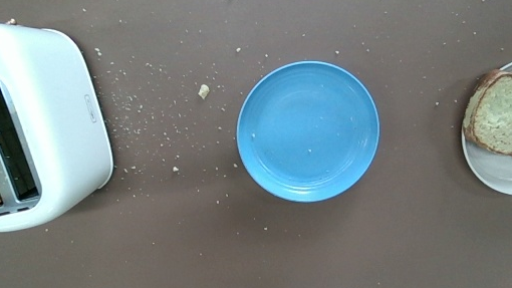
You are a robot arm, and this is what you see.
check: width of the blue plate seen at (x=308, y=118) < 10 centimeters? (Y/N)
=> N
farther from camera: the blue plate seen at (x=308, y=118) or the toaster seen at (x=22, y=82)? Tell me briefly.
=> I think the blue plate.
